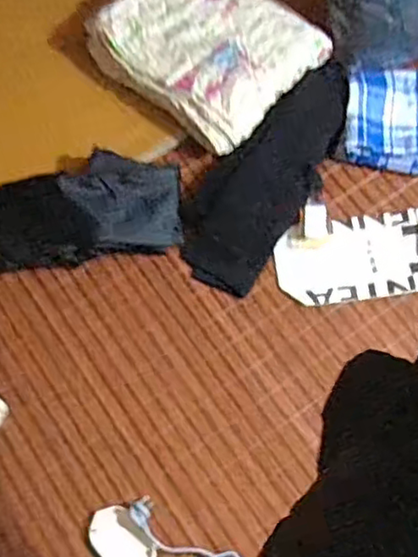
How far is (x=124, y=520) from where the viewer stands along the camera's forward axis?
1134 mm

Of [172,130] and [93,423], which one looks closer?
[93,423]

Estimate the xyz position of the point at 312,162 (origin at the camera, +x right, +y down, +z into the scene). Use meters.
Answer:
(0.207, -0.229, 1.303)

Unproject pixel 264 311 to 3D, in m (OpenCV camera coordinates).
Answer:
(0.106, 0.063, 1.235)

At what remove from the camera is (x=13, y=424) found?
1206mm

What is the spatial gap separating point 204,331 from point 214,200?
266 millimetres

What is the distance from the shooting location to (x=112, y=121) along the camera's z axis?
4.578 ft

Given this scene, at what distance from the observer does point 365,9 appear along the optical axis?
1.274 metres

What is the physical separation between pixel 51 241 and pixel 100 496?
0.486m

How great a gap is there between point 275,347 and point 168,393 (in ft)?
0.704

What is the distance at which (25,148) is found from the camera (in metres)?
1.389

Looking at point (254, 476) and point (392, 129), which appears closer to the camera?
point (254, 476)

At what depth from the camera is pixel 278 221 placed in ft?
4.207

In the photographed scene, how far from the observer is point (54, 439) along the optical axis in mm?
1197

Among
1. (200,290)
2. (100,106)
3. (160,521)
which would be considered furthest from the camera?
(100,106)

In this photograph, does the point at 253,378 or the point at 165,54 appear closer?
the point at 253,378

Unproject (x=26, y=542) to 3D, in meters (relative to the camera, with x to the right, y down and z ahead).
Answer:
(-0.314, 0.457, 1.138)

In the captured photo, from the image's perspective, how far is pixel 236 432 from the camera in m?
1.181

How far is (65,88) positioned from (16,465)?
77.6 centimetres

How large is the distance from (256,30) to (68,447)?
2.925 feet

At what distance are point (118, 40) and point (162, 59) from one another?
0.331 ft

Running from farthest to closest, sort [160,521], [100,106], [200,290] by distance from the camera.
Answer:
[100,106] → [200,290] → [160,521]

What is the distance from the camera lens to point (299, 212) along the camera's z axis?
4.210 ft
